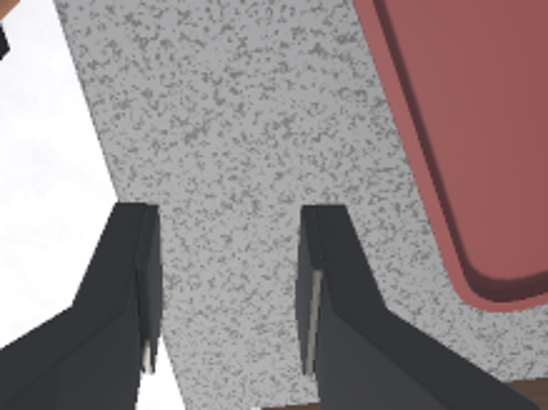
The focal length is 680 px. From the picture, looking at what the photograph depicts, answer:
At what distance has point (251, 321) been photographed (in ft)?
1.019

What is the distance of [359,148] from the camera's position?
263 mm

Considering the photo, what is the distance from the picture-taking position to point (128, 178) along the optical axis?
267mm

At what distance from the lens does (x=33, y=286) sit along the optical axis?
121.5cm

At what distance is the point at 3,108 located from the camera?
101.9 cm
